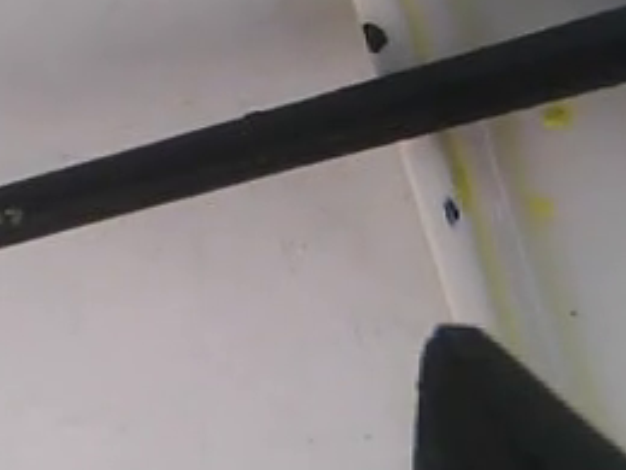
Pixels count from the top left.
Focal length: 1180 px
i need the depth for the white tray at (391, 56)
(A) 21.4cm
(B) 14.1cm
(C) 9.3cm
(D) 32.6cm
(A)
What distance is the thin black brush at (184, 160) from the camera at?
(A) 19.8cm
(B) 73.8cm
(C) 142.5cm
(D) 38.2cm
(A)
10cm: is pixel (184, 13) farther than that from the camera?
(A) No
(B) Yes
(B)
